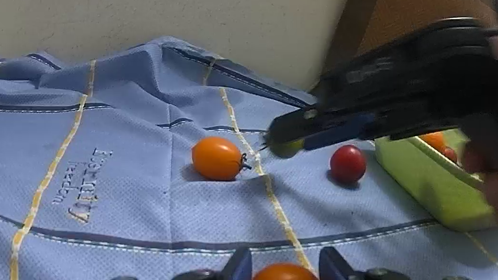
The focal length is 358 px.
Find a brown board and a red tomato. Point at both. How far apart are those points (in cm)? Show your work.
Brown board: pixel (411, 2), depth ≈ 44.3 cm
Red tomato: pixel (348, 163), depth ≈ 28.2 cm
Gap across the image ≈ 26.4 cm
Depth gap = 44.3 - 28.2 = 16.1 cm
Straight-line distance = sqrt(gap across the image^2 + depth gap^2) = sqrt(26.4^2 + 16.1^2) = 30.9 cm
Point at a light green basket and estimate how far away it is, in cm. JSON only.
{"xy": [435, 184], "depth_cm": 26.4}
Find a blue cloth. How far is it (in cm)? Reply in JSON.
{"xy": [90, 227], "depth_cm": 17.0}
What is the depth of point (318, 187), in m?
0.273
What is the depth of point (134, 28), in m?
0.352
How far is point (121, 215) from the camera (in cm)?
18.7
